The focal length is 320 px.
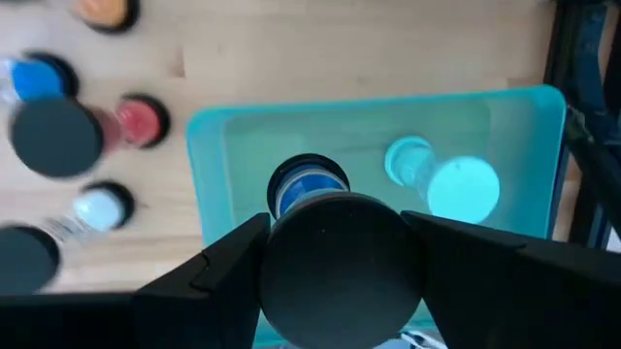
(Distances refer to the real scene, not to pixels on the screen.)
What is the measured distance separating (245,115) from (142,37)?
0.328 ft

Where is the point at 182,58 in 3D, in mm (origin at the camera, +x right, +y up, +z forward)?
(-102, 93, 252)

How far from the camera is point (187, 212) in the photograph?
286 millimetres

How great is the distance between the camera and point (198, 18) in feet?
0.805

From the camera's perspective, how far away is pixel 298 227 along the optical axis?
80 mm

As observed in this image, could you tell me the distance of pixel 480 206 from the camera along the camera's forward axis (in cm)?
19.0

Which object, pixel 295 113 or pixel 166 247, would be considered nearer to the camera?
pixel 295 113

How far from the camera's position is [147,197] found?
280mm

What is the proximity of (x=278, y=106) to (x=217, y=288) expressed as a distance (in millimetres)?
222

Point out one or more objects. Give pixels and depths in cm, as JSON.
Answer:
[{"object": "mint-green timer", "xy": [456, 189], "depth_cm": 18.7}, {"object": "teal tray", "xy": [524, 127], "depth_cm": 28.2}]

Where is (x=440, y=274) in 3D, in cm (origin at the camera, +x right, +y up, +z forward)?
(3.4, -2.7, 8.2)

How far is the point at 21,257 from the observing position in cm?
18.3

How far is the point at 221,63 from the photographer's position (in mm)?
255

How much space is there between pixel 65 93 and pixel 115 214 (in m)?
0.104

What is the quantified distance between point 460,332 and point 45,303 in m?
0.080

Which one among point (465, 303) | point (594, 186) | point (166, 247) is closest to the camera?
point (465, 303)

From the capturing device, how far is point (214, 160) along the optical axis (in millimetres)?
275

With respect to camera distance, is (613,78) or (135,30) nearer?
(135,30)
